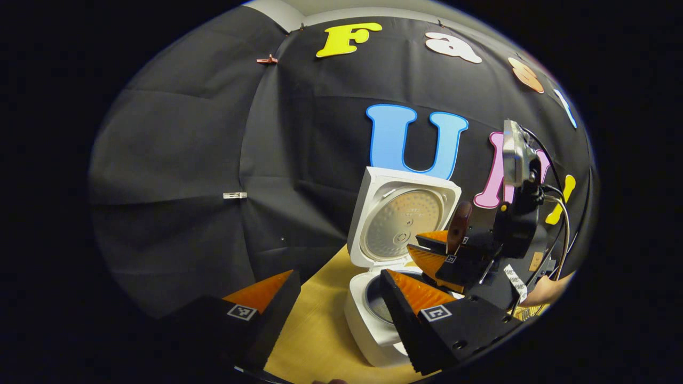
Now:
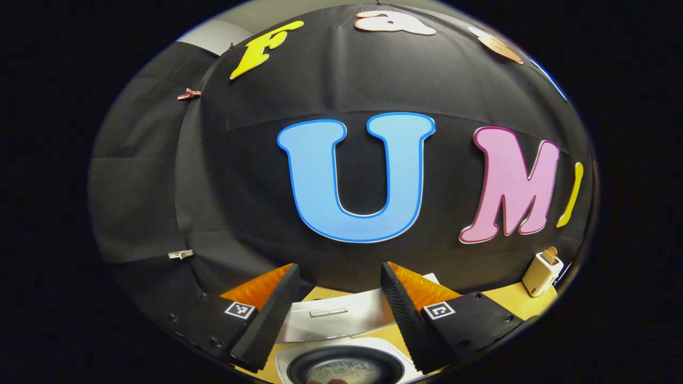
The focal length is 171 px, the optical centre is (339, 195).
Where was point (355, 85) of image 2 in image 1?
[425, 89]
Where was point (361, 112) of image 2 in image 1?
[426, 107]
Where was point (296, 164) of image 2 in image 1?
[378, 130]
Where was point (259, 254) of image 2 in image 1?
[310, 202]
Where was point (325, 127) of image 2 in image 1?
[404, 111]
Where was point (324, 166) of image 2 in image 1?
[397, 135]
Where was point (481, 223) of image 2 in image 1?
[488, 193]
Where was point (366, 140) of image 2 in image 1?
[427, 125]
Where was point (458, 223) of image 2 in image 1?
[474, 189]
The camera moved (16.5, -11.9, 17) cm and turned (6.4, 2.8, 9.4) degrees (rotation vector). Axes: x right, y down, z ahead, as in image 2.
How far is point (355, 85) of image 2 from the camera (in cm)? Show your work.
Same point in image 1: (425, 89)
Lens distortion: too large to triangulate
Estimated depth: about 30.2 cm
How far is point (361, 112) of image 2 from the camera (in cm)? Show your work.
Same point in image 1: (426, 107)
Lens distortion: too large to triangulate
Estimated depth: about 31.7 cm
